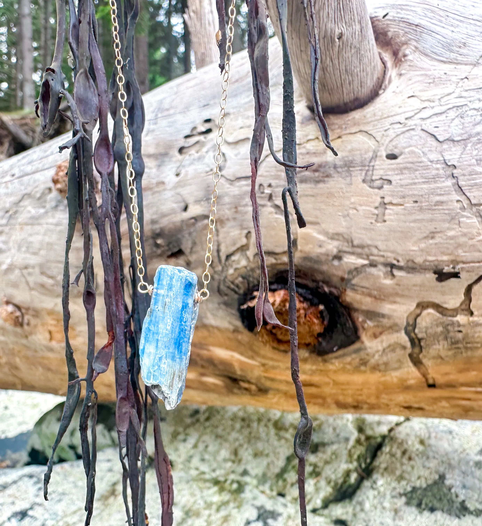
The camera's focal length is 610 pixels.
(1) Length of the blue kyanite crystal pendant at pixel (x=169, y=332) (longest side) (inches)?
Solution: 1.2 inches
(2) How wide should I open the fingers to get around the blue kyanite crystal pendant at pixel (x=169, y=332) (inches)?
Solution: 0.4 inches
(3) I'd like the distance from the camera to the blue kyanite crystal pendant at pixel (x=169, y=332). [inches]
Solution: 5.3 inches
